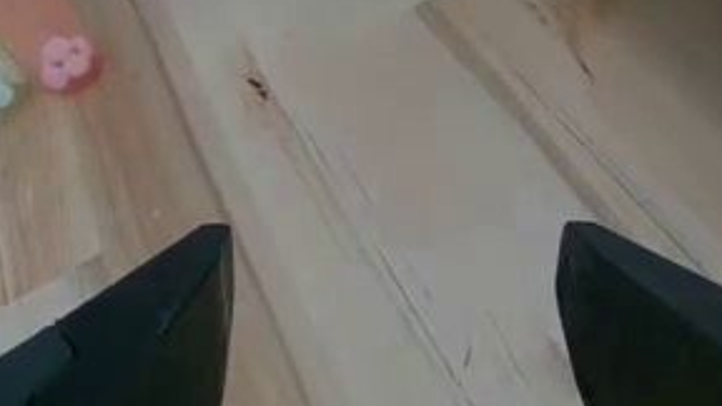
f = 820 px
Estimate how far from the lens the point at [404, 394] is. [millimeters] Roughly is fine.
182 mm
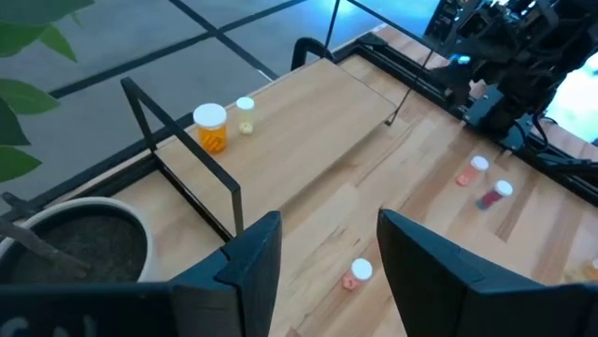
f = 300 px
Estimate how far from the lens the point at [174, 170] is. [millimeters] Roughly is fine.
444 mm
